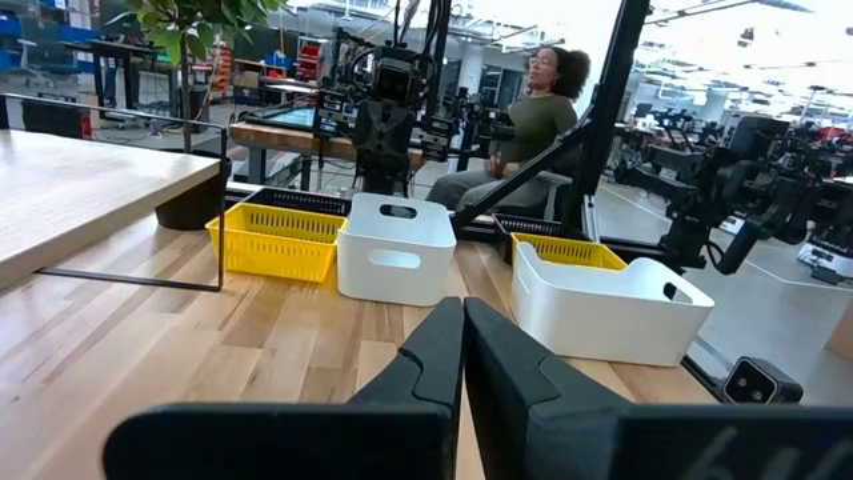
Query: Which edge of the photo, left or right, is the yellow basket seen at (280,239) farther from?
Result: right
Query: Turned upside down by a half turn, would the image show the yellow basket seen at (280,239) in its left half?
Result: no
